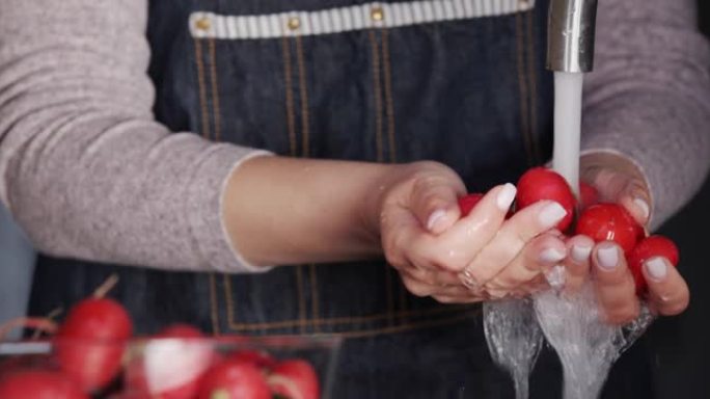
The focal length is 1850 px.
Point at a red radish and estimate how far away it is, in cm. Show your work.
Location: (92, 342)
Endpoints: (81, 386), (106, 298)
Span in pixels = sqrt((106 - 81)**2 + (386 - 298)**2) = 91 px
Actual span ~ 4.2 cm
Distance from the camera = focal length * actual span / span in pixels = 1850 * 4.2 / 91 = 85.4 cm
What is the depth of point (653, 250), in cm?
113.1
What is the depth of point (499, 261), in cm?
111.3
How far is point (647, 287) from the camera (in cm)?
114.3
